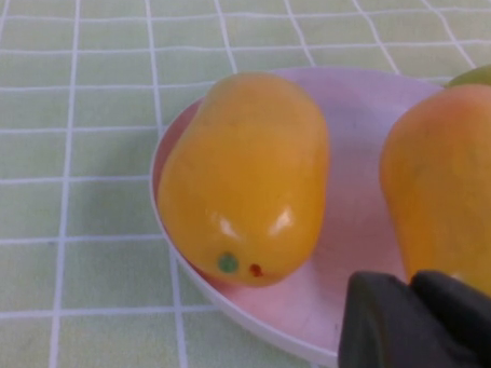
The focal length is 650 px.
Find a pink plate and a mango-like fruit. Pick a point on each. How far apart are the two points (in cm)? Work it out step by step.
Pink plate: pixel (296, 314), depth ≈ 25.5 cm
Mango-like fruit: pixel (241, 201), depth ≈ 22.5 cm
Difference in the image plane ≈ 5.1 cm
Depth difference = 25.5 - 22.5 = 3.0 cm
Straight-line distance = sqrt(difference in the image plane^2 + depth difference^2) = sqrt(5.1^2 + 3.0^2) = 5.9 cm
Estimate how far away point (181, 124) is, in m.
0.313
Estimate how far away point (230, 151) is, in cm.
23.9
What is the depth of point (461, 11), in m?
0.444
